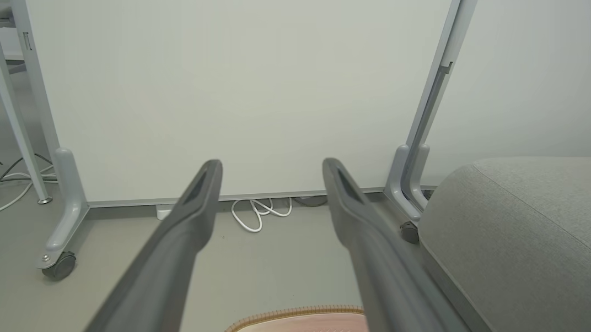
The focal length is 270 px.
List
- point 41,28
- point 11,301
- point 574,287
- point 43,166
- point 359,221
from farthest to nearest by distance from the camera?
point 43,166 > point 11,301 > point 41,28 > point 574,287 > point 359,221

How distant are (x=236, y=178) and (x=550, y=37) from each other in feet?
3.36

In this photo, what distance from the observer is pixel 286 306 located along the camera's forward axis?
0.62 metres

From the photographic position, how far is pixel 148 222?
772 mm

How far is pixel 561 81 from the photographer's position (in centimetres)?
87.2

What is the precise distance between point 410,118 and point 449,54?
20.3 centimetres

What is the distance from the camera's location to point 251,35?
0.59m

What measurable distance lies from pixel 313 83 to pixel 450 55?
0.40 m

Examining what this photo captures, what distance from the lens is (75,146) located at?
621mm

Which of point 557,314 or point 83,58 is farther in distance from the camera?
point 83,58

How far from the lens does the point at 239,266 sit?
69.5cm

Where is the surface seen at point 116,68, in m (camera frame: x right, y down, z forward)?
(-0.400, -0.217, 0.555)

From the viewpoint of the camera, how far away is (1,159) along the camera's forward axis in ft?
2.98

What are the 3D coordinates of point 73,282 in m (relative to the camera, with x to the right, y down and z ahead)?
(-0.508, 0.269, 0.588)

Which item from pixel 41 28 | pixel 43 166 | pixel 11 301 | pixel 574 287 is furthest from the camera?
pixel 43 166

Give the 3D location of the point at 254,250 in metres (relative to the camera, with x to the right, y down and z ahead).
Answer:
(-0.111, 0.232, 0.744)

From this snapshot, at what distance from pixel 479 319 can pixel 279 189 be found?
21.69 inches

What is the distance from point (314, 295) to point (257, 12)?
66.8cm

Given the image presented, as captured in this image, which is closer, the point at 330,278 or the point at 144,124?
the point at 144,124

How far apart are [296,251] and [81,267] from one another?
1.769 feet

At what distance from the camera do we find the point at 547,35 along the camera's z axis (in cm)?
77.0

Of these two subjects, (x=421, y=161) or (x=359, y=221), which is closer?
(x=359, y=221)

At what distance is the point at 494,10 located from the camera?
0.70m
